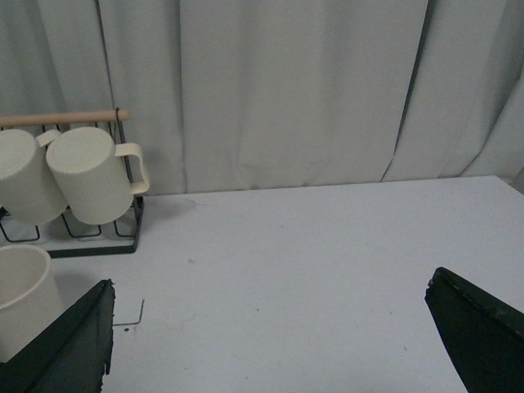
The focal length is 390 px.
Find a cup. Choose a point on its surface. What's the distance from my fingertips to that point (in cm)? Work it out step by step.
Where the fingertips would meet: at (254, 282), depth ≈ 10.0 cm
Cup: at (86, 166), depth ≈ 41.9 cm
Ahead = object depth - fingertip depth = 41.9 - 10.0 = 31.9 cm
Right of the fingertips ≈ -15.7 cm
Down from the fingertips ≈ -5.5 cm
Total distance = sqrt(ahead^2 + right^2 + down^2) = sqrt(31.9^2 + (-15.7)^2 + (-5.5)^2) = 36.0 cm
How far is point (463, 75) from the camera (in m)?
0.543
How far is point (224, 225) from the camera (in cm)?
57.8
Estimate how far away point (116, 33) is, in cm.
47.6
